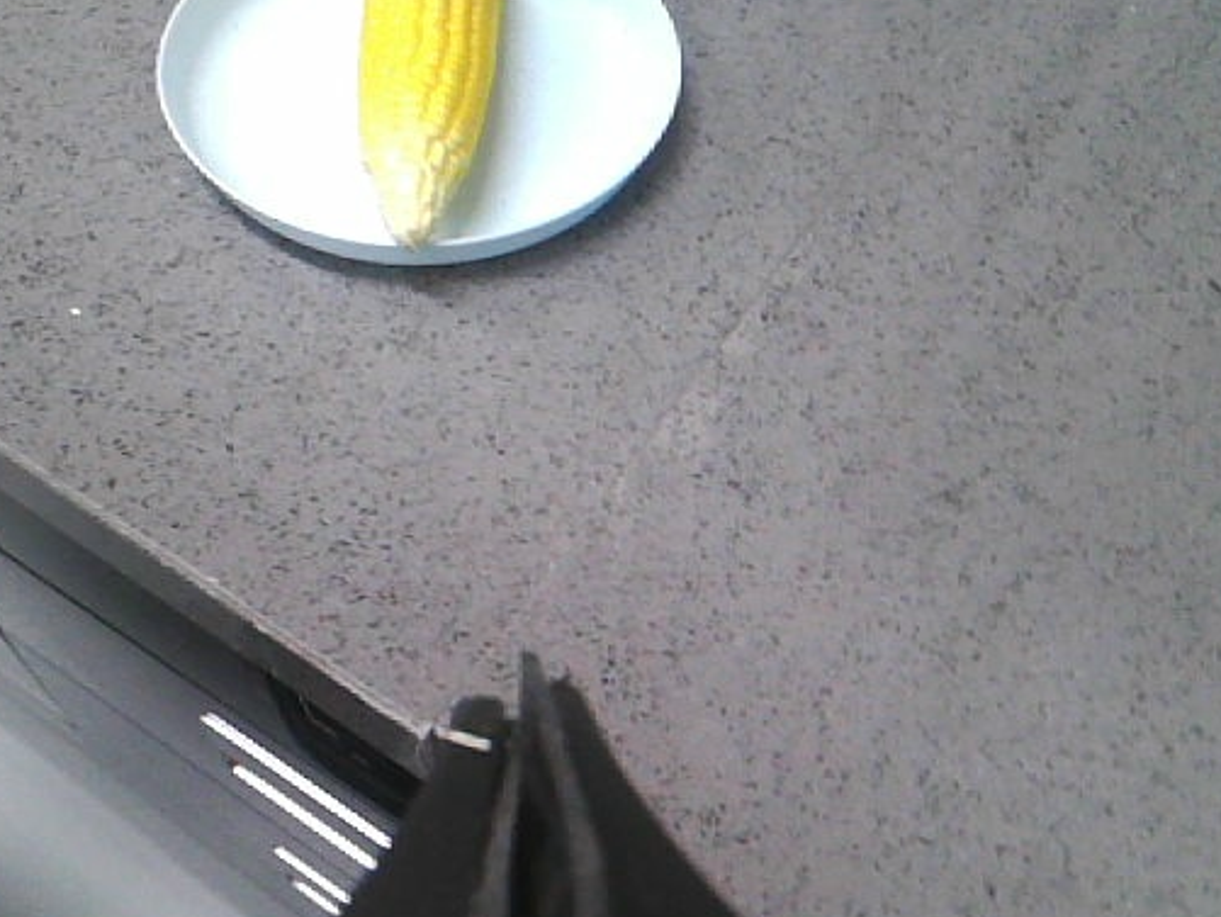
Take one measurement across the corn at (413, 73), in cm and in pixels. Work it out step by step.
Physical size ~ 4.6 cm
Endpoints: (357, 69), (496, 79)
Size in the image = sqrt((496 - 357)**2 + (79 - 69)**2) = 139 px
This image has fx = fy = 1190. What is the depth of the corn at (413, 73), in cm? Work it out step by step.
Distance from the camera = focal length * physical size / size in the image = 1190 * 4.6 / 139 = 39.4 cm
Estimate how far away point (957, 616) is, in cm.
33.5
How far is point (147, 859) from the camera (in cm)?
112.8
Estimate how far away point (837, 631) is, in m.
0.331
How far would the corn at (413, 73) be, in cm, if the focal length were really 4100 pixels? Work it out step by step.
Distance from the camera = focal length * physical size / size in the image = 4100 * 4.6 / 139 = 135.7 cm
